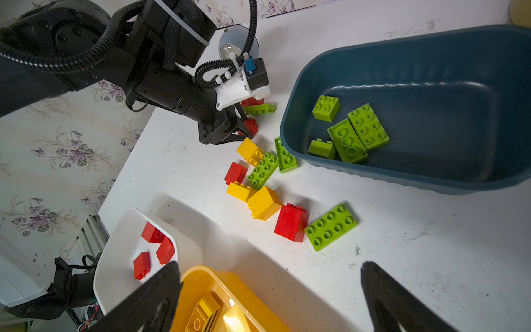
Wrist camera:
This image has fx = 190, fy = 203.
the green brick at column 336, row 223 lateral side relative to the gripper - right
the lime brick at column 351, row 150 ahead of fingertips along the tool axis - 18.1 cm
the red lego at column 292, row 223 left/right from fingers - 3.3 cm right
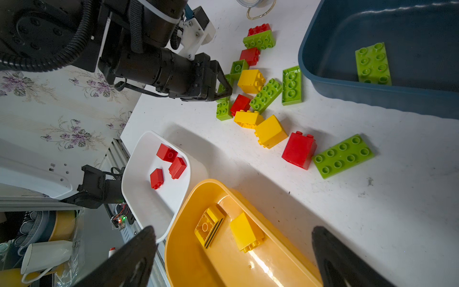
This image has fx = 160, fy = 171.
the white plastic tray at column 155, row 206 lateral side relative to the gripper - left
the orange-yellow plastic tray at column 275, row 264 ahead of fingertips along the tool axis - 6.8 cm
the red lego at column 302, row 146 left/right from fingers - 9.8 cm right
